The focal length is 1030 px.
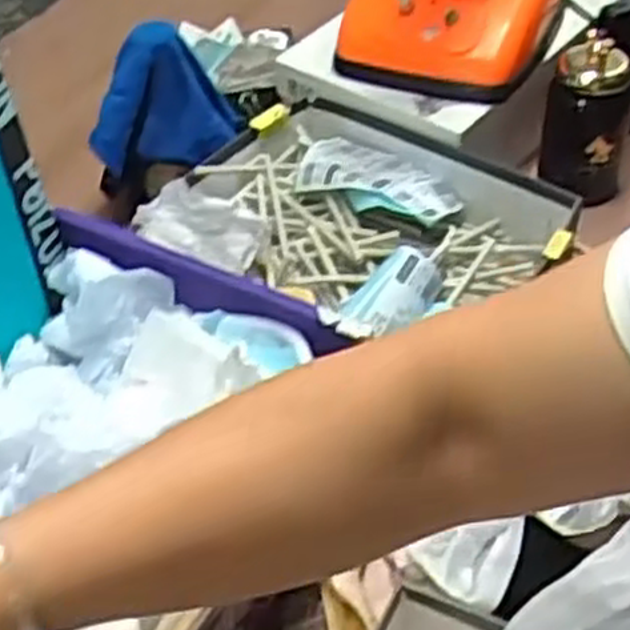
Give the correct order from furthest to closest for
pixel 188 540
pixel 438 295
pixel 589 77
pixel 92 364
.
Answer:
1. pixel 589 77
2. pixel 438 295
3. pixel 92 364
4. pixel 188 540

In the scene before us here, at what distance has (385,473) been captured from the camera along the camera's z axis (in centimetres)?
39.2

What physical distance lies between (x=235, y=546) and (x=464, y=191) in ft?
2.022

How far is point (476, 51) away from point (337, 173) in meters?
0.179

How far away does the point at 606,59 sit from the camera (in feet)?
3.066

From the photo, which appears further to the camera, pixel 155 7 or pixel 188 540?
pixel 155 7

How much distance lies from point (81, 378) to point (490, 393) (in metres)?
0.445

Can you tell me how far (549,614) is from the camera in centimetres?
59.7

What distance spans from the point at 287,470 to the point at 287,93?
2.414ft

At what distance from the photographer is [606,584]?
58.1 centimetres

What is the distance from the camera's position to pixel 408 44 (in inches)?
38.51

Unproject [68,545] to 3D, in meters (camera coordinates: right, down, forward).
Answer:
(-0.089, 0.084, 0.375)

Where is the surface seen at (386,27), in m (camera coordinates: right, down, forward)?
(0.068, -0.274, 0.981)

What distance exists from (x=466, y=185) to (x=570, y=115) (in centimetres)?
11.8

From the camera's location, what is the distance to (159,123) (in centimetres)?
94.3

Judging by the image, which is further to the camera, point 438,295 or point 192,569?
point 438,295

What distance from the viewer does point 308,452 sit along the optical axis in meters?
0.388

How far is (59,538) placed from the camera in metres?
0.375

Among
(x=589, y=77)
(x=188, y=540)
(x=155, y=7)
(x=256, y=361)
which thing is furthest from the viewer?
(x=155, y=7)

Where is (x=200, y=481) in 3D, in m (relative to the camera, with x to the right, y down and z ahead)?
(-0.043, 0.062, 0.384)

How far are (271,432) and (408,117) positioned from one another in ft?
2.066

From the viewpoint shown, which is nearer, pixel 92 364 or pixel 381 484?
pixel 381 484

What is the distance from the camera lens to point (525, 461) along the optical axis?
381mm
